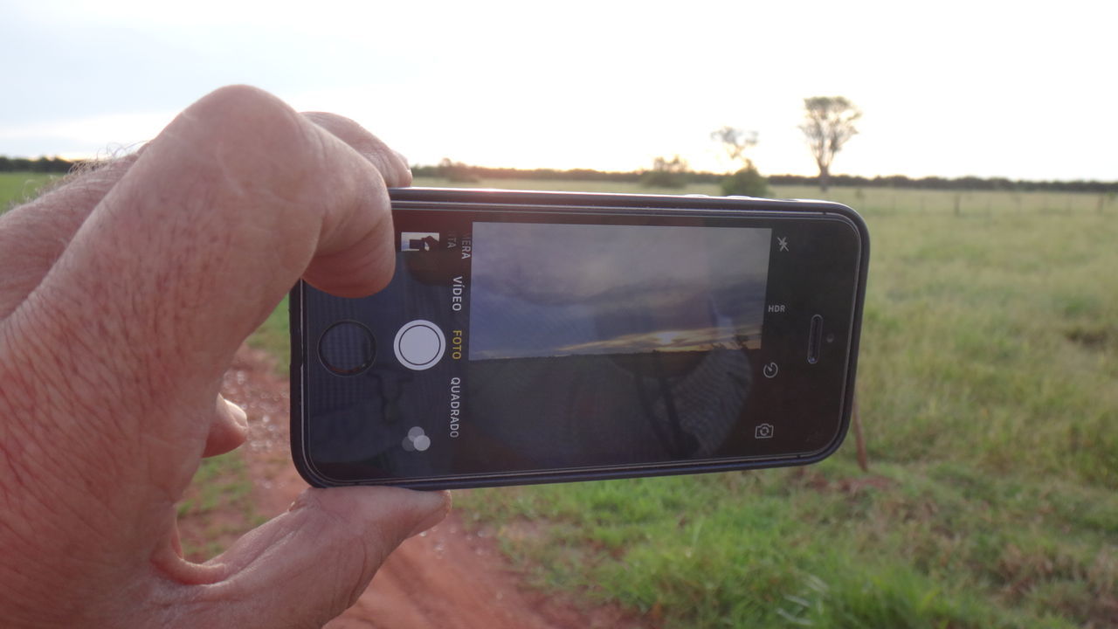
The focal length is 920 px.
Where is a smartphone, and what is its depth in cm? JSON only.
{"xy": [585, 341], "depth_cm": 19.8}
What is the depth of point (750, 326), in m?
0.212
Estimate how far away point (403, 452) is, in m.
0.190
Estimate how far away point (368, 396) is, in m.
0.188
